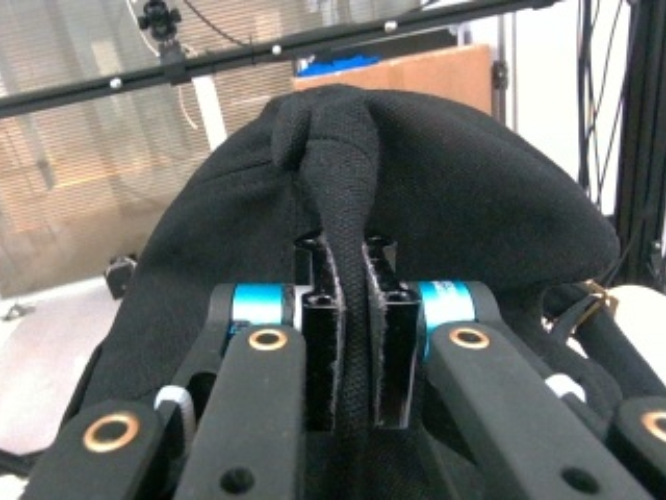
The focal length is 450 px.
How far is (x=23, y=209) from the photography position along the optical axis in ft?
7.79

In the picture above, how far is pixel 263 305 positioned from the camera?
87 mm

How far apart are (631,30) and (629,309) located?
0.94m

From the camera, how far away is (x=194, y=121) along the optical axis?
2394mm

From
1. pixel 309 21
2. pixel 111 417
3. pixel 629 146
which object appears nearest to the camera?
pixel 111 417

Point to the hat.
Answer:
(350, 313)

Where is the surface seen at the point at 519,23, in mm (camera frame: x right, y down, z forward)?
(691, -843, 1745)

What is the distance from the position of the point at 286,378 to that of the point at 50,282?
299.9cm

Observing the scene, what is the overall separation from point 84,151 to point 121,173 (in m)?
0.22

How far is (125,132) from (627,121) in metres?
2.20

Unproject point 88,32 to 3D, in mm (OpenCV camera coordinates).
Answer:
(-1183, -1055, 2077)

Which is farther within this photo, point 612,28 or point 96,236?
point 96,236

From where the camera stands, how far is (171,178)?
8.103 feet

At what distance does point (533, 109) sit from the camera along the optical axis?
187.6 centimetres

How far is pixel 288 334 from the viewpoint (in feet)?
0.24

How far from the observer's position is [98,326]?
7.174ft

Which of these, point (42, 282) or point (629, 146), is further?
point (42, 282)

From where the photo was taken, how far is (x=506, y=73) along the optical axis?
181.7 cm
